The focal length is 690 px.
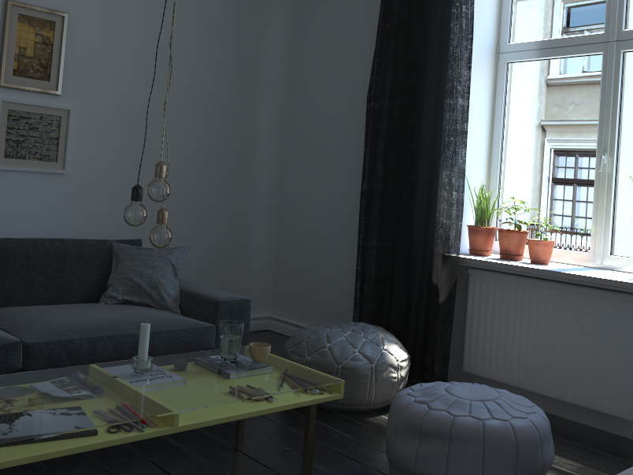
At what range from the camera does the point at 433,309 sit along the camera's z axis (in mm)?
4068

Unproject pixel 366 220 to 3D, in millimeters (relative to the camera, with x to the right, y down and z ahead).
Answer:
(322, -109, 4460)

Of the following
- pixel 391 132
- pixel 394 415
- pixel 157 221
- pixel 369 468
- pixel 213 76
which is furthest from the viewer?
pixel 213 76

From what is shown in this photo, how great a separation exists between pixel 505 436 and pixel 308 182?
9.78 ft

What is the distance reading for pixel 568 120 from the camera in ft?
13.4

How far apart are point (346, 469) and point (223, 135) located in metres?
2.76

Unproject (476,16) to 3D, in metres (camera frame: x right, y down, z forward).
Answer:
(1.01, -1.39, 4.25)

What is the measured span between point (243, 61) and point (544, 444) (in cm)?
346

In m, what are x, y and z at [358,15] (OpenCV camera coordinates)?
(0.29, -1.55, 4.71)

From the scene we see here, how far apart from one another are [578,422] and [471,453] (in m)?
1.54

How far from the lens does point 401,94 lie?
4.22 m

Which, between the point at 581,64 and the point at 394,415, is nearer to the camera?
the point at 394,415

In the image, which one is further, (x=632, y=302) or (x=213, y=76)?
(x=213, y=76)

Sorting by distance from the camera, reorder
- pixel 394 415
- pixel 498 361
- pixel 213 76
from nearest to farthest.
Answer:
pixel 394 415, pixel 498 361, pixel 213 76

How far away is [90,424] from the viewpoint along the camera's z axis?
10.2m

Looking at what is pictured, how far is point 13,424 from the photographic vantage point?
1002 cm

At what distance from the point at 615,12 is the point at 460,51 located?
912mm

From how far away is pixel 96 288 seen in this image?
13.0 feet

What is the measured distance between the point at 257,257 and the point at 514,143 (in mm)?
2063

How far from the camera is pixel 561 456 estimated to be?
3157 millimetres

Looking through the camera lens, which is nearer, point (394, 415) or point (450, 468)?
point (450, 468)

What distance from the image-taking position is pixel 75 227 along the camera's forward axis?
430 centimetres

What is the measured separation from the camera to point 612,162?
3.86 meters
